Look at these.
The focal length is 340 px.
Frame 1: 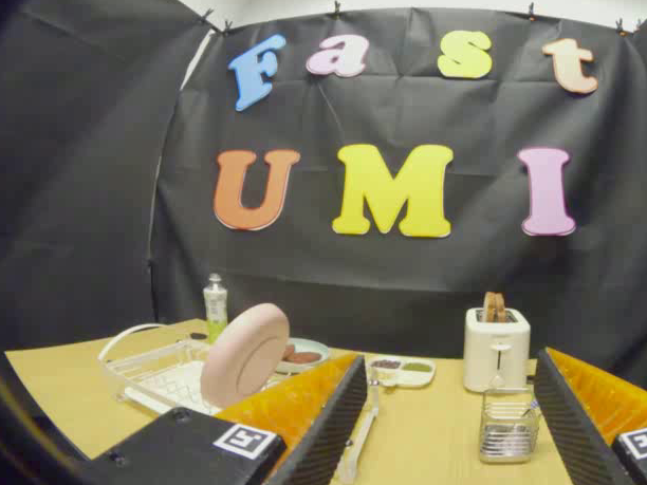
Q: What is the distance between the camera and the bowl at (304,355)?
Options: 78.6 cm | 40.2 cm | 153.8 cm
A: 78.6 cm
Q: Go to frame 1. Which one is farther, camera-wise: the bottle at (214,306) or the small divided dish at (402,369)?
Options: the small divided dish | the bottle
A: the bottle
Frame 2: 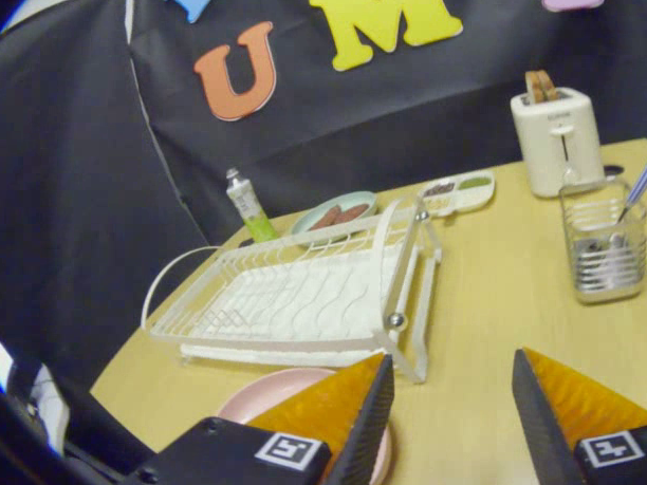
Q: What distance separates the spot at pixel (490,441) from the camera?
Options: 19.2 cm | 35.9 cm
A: 19.2 cm
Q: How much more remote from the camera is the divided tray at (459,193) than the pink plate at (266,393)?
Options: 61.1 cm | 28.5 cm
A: 28.5 cm
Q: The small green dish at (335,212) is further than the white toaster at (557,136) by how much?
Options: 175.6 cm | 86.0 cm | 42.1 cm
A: 42.1 cm
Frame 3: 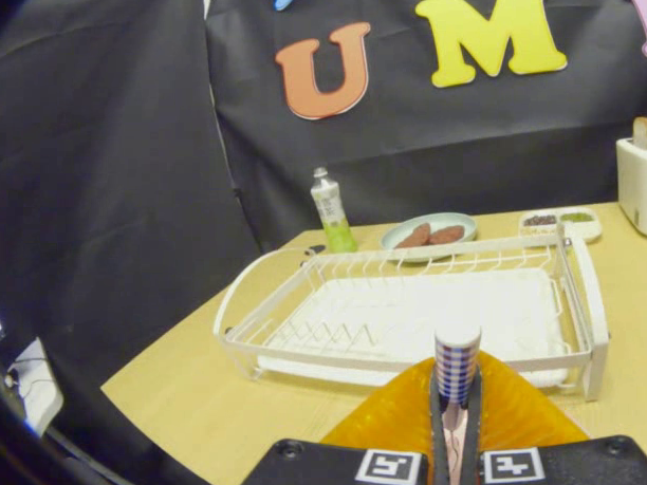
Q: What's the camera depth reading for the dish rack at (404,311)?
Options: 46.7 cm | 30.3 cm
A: 46.7 cm
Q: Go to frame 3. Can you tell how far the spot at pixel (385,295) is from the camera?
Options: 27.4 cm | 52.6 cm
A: 52.6 cm
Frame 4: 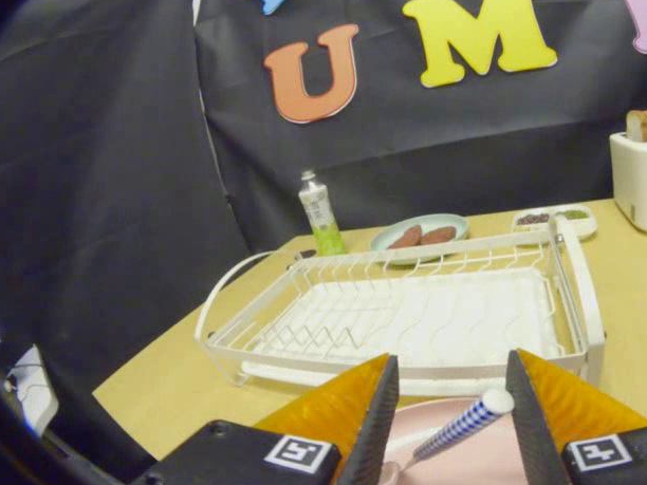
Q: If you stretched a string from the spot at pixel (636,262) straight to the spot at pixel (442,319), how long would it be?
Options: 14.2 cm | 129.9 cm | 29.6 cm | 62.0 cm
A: 29.6 cm
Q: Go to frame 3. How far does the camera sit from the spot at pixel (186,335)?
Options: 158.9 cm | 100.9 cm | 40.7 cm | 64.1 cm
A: 64.1 cm
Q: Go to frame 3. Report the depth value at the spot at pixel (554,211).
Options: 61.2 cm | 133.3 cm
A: 61.2 cm
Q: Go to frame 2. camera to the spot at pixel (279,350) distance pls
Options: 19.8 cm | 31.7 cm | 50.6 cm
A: 31.7 cm
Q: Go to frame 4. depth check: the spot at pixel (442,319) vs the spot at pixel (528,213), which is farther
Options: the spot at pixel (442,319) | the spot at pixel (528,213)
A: the spot at pixel (528,213)
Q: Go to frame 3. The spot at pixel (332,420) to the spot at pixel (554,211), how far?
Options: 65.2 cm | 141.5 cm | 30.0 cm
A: 65.2 cm
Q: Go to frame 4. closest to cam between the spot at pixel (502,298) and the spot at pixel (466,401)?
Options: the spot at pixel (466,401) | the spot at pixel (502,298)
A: the spot at pixel (466,401)
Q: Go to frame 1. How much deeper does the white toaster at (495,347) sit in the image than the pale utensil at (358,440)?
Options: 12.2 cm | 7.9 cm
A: 12.2 cm
